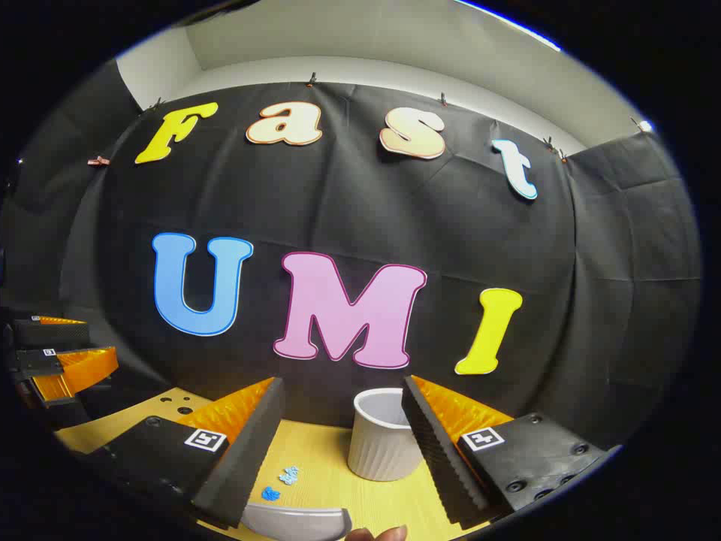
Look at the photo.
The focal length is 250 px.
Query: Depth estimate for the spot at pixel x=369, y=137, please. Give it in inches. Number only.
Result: 22.0
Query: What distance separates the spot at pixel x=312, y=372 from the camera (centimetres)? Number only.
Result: 56.1
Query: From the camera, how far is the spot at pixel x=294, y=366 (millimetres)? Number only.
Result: 559
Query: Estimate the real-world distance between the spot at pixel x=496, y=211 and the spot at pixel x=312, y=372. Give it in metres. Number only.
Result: 0.706
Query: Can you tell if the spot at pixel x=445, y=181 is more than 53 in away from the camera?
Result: No
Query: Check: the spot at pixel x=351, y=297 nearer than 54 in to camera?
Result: Yes
